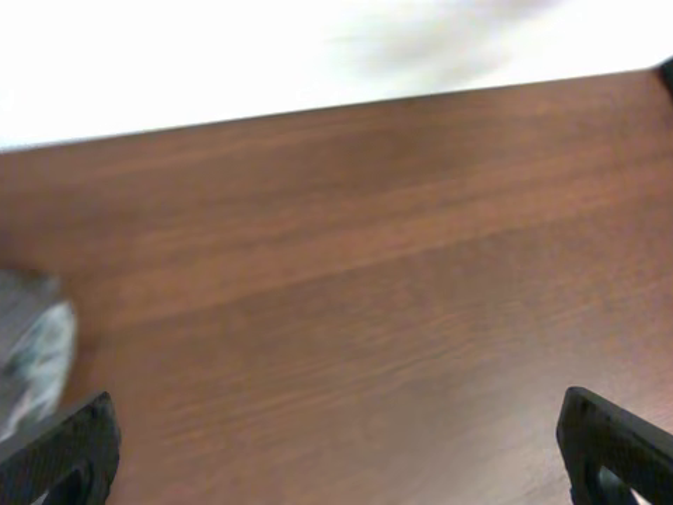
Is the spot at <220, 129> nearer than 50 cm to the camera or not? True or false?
true
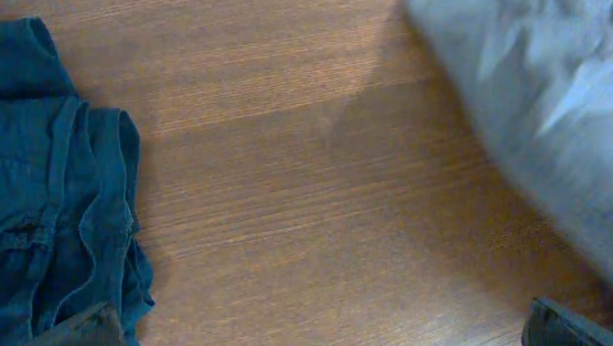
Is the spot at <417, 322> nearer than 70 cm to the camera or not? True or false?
true
